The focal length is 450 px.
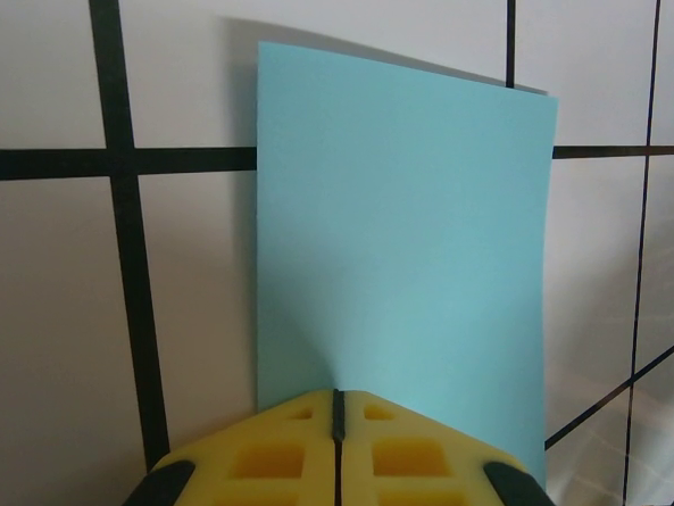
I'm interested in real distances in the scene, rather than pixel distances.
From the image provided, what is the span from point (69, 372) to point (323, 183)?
53 millimetres

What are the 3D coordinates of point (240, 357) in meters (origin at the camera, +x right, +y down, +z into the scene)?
(-0.018, 0.019, 0.082)

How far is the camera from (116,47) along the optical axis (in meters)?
0.064

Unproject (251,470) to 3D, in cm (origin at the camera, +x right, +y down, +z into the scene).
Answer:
(-1.4, 3.5, 7.3)

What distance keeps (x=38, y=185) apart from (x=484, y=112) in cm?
9.8

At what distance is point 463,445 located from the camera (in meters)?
0.069

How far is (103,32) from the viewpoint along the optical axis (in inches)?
2.46

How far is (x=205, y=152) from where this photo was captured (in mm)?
73

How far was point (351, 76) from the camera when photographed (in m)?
0.088

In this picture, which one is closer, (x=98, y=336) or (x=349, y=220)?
(x=98, y=336)

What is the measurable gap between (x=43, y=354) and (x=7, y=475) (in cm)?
1.7

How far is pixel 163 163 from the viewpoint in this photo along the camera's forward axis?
69 millimetres

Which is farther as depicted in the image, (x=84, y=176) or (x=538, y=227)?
(x=538, y=227)

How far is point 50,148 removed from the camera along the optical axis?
0.060 m

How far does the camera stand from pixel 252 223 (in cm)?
8.0

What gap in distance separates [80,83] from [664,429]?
29.5cm

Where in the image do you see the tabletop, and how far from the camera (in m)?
(39, 315), 0.062 m

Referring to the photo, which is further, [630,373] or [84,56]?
[630,373]
